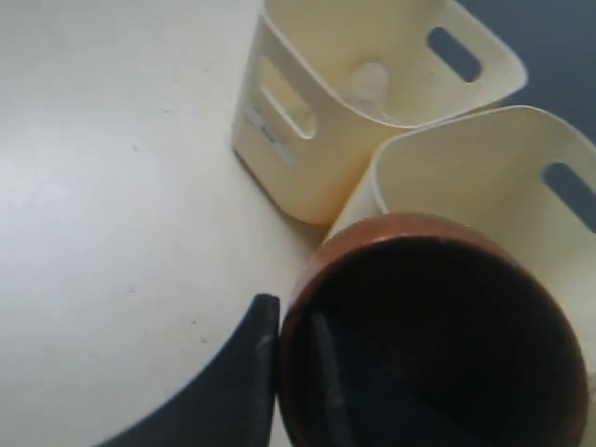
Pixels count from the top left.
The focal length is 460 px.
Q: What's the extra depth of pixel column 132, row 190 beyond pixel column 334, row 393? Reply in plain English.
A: Looks like 0.317 m.
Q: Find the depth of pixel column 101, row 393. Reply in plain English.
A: Pixel column 101, row 393 sits about 0.292 m away.
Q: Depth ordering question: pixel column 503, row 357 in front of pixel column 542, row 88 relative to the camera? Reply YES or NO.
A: YES.
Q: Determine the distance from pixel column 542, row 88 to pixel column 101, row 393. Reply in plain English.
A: The distance is about 0.729 m.
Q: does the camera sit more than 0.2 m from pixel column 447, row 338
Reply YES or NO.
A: NO.
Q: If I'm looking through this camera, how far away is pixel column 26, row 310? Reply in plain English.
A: Somewhere near 0.306 m.
